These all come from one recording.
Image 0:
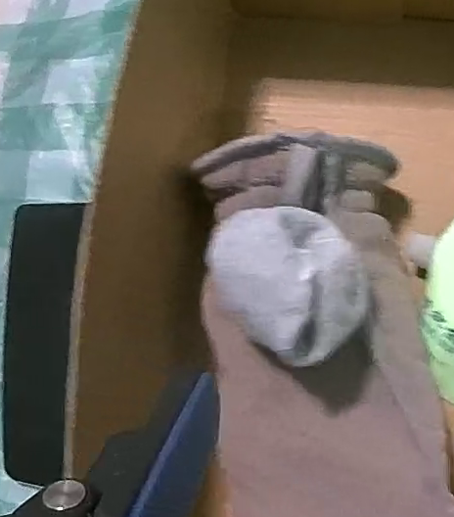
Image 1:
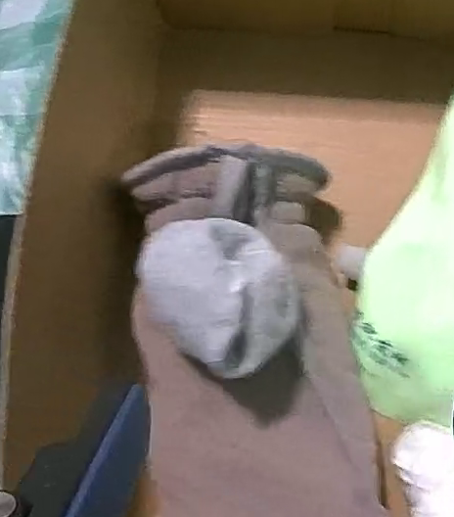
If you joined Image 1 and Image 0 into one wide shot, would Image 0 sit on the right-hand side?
No.
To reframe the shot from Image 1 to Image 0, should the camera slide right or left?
Left.
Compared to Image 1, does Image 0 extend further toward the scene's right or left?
Left.
